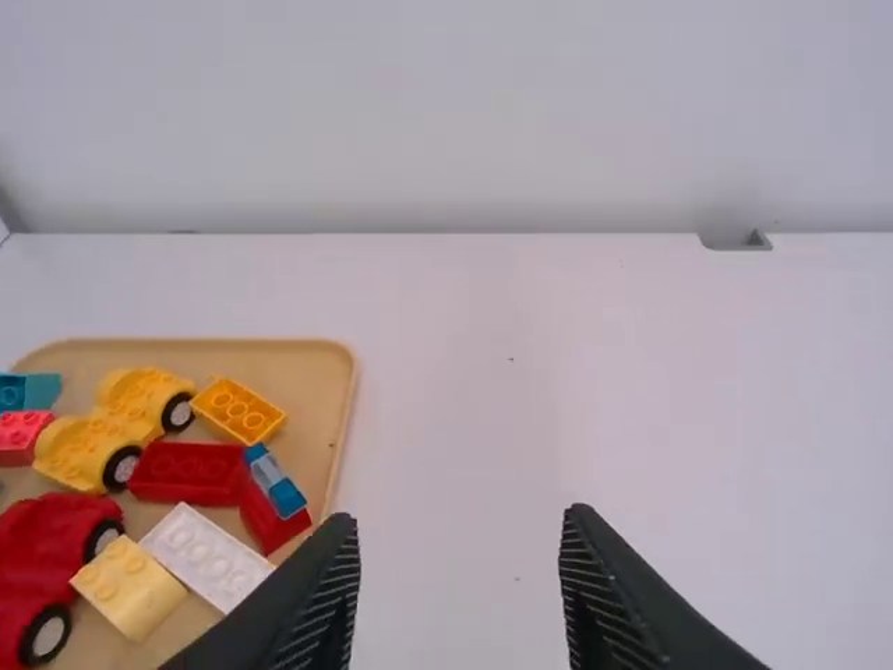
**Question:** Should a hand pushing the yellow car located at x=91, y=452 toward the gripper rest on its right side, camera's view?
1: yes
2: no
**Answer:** 2: no

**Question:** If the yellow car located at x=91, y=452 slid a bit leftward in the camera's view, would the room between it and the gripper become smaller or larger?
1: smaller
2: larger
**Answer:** 2: larger

